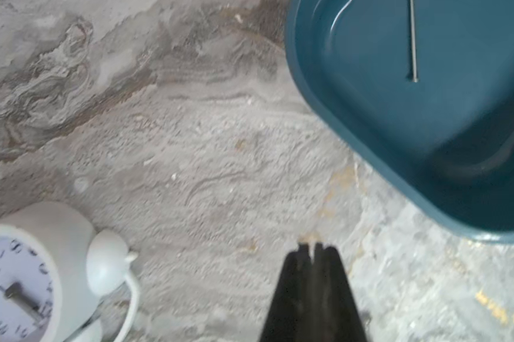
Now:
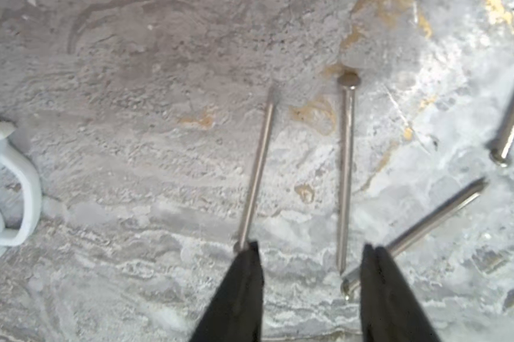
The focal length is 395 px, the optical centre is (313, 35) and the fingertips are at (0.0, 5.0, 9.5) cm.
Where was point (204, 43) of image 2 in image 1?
[257, 198]
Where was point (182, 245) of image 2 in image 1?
out of view
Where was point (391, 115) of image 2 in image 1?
[350, 239]
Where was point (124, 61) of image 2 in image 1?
[213, 209]
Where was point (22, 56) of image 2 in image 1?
[158, 207]
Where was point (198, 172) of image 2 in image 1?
[243, 284]
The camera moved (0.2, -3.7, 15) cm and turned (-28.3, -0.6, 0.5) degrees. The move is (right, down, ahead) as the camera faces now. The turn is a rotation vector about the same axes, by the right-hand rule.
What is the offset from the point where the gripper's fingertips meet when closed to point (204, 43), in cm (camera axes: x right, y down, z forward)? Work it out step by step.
Same point in image 1: (257, 198)
Lens distortion: small
With the camera's turn undone = (257, 198) rotated by (28.3, 0.6, -0.5) degrees = (266, -5)
Disparity in x = 266 - 204 = 62 px
Pixels from centre = 266 - 313 = -47 px
Depth = (focal length * move right - pixels from centre * move ahead) / disparity = (395 * 0.2 - (-47) * 15) / 62 = (79 - (-705)) / 62 = 784 / 62 = 12.6 cm
Right of the camera = (x - centre x) * depth / focal length = (204 - 313) * 12.6 / 395 = -3.5 cm
Down from the camera = (y - centre y) * depth / focal length = (43 - 35) * 12.6 / 395 = 0.3 cm
From the fingertips = (right, down, depth) - fingertips = (-3.5, 0.3, 12.6) - (0.0, 5.0, 9.5) = (-3.5, -4.7, 3.1) cm
If I closed now, would that point be between the fingertips? no
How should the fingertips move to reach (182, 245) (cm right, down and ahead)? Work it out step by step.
Same point in image 1: out of view, so can't triangulate
Estimated depth ≈ 17.1 cm
Right of the camera ≈ -5.7 cm
Down from the camera ≈ 8.5 cm
From the fingertips = (right, down, depth) - fingertips = (-5.7, 8.5, 17.1) - (0.0, 5.0, 9.5) = (-5.7, 3.5, 7.6) cm
If I closed now, would that point be between the fingertips? no
